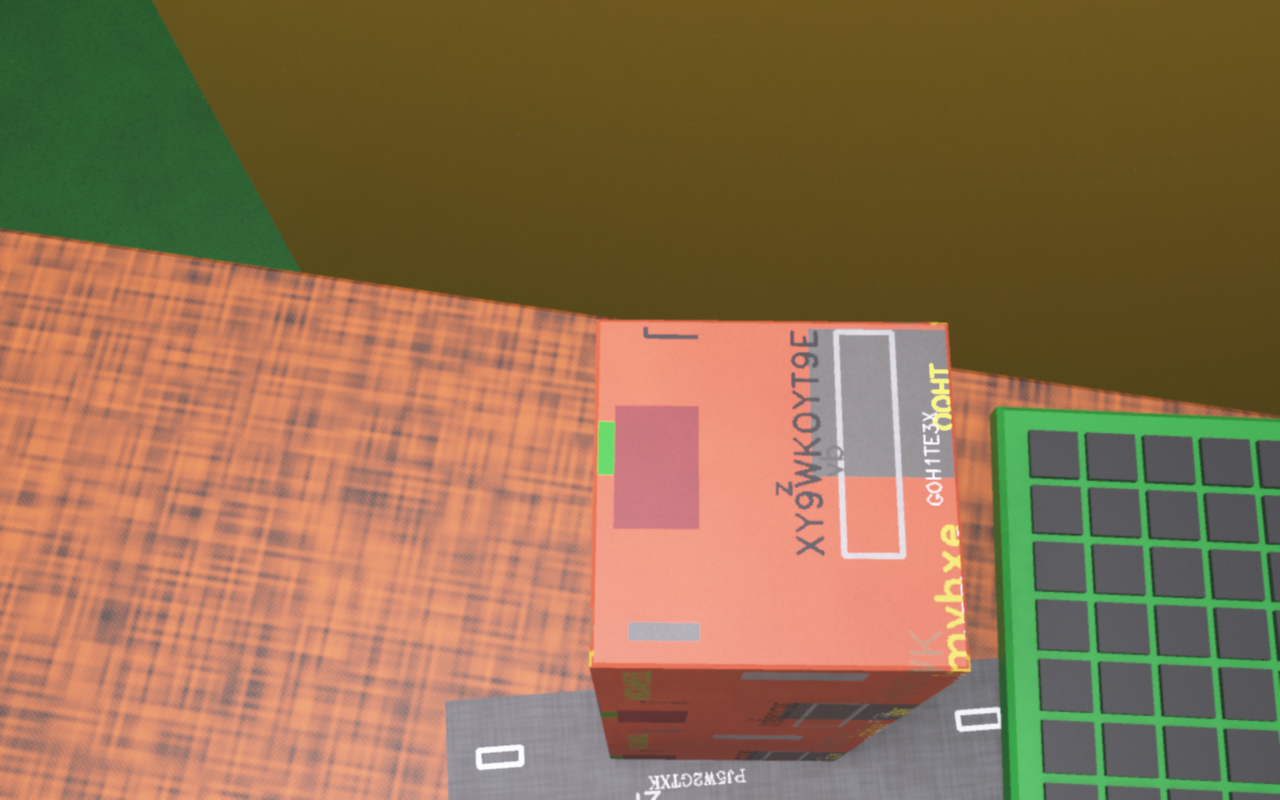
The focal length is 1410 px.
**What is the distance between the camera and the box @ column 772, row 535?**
272 mm

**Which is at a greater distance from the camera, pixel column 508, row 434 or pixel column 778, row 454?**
Pixel column 508, row 434

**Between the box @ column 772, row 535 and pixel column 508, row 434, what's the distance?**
229 mm

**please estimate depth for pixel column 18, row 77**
1251 mm

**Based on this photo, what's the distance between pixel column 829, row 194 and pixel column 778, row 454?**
556 mm

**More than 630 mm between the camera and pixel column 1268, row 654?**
No

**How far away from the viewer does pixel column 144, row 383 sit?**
495 mm

